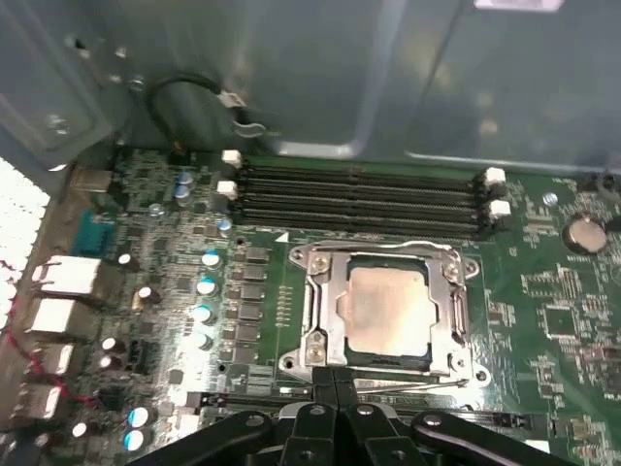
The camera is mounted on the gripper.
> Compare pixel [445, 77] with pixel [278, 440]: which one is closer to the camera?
Looks like pixel [278, 440].
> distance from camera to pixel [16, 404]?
The depth is 16.3 centimeters.
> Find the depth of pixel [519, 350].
Roughly 19.2 centimeters.
